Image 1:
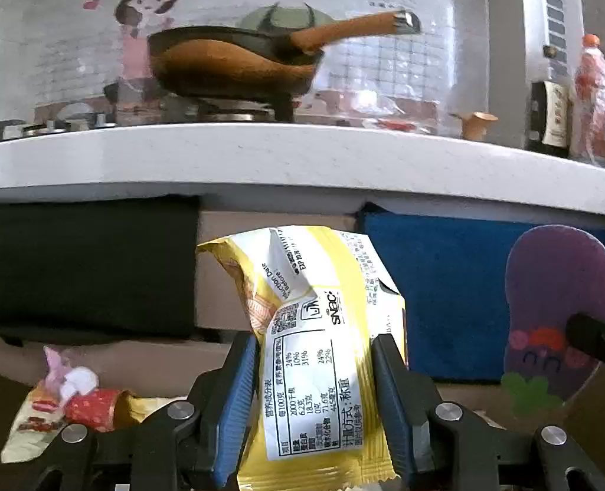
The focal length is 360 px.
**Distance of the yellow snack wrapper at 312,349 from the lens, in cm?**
About 10.7 centimeters

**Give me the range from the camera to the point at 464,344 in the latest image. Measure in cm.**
About 37.6 centimeters

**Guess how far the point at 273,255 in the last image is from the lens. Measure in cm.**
About 12.8 centimeters

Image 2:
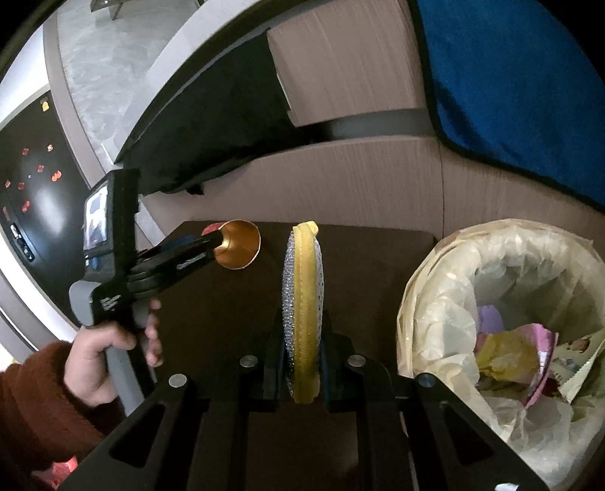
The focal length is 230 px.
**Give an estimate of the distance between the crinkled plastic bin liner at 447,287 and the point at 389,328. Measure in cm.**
About 5.9 centimeters

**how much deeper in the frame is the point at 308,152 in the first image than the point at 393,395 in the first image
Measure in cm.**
About 21.5 centimeters

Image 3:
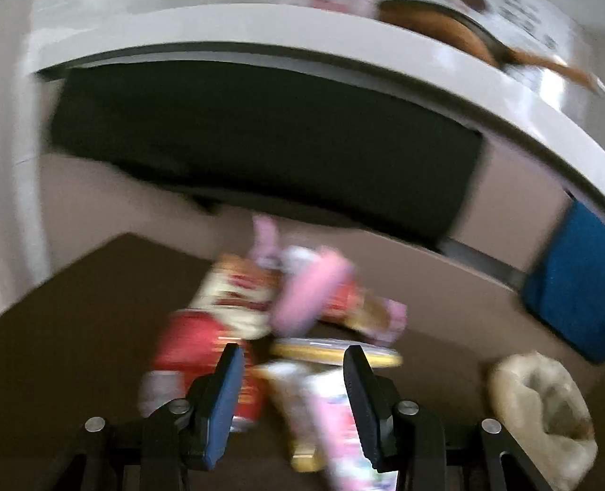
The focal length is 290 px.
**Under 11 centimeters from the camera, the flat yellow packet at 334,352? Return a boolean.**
False

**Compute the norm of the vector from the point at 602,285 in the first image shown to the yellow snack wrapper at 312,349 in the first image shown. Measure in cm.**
About 16.3 centimeters

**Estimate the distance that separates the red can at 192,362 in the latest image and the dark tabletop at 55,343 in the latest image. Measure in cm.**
About 16.1 centimeters

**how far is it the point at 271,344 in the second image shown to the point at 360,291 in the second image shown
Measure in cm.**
About 14.9 centimeters

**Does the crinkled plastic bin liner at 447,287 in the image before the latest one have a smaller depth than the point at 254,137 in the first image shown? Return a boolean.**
True

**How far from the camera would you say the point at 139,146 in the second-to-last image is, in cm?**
About 43.0 centimeters

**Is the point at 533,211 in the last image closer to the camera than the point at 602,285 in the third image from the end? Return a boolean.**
False

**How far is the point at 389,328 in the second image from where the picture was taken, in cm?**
About 17.8 centimeters

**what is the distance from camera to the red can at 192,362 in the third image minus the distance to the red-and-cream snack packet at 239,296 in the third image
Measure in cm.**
About -12.3 centimeters

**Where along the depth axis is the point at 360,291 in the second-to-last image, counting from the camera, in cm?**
About 21.8 centimeters

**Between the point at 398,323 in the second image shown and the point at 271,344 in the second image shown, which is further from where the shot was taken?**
The point at 398,323 in the second image shown

